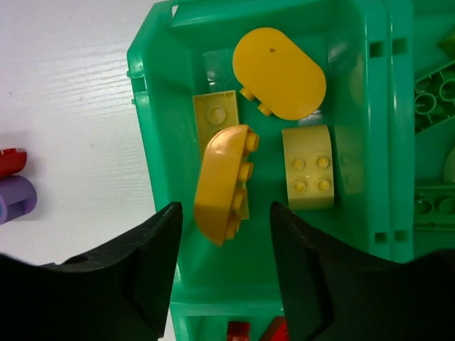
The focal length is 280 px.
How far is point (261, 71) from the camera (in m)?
0.169
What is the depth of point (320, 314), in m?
0.070
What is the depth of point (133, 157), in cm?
23.3
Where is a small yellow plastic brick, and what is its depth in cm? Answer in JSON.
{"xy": [307, 145], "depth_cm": 18.8}
